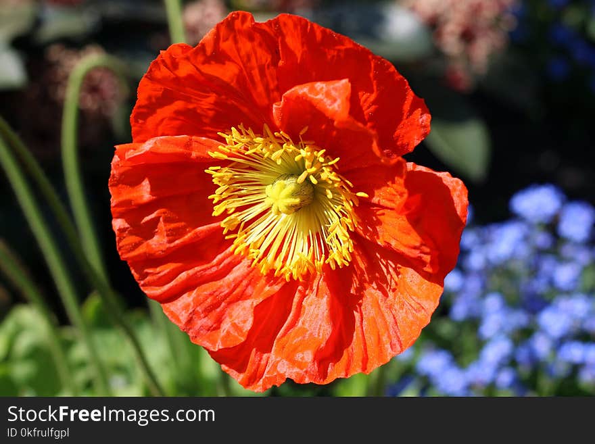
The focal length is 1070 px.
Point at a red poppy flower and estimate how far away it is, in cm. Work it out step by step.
Pixel: (285, 201)
Opposite edges: (201, 42), (372, 369)
Size in pixels = √((372 − 201)² + (369 − 42)²) = 369 px
Actual size ≈ 7.3 cm
Distance from the camera = focal length × actual size / size in pixels = 1070 × 7.3 / 369 = 21.2 cm
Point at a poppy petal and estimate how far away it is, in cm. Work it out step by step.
Pixel: (335, 323)
Opposite edges: (226, 370), (439, 282)
Size in pixels = √((439 − 226)² + (370 − 282)²) = 230 px
Actual size ≈ 4.5 cm
Distance from the camera = focal length × actual size / size in pixels = 1070 × 4.5 / 230 = 20.9 cm
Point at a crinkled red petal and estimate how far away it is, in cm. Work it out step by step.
Pixel: (266, 76)
Opposite edges: (143, 78), (422, 101)
Size in pixels = √((422 − 143)² + (101 − 78)²) = 280 px
Actual size ≈ 5.3 cm
Distance from the camera = focal length × actual size / size in pixels = 1070 × 5.3 / 280 = 20.3 cm
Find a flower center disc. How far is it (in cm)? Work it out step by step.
Pixel: (283, 202)
Opposite edges: (220, 133), (343, 265)
Size in pixels = √((343 − 220)² + (265 − 133)²) = 180 px
Actual size ≈ 3.8 cm
Distance from the camera = focal length × actual size / size in pixels = 1070 × 3.8 / 180 = 22.6 cm
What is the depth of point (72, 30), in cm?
39.3
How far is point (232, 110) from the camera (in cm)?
21.2
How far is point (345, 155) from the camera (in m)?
0.210
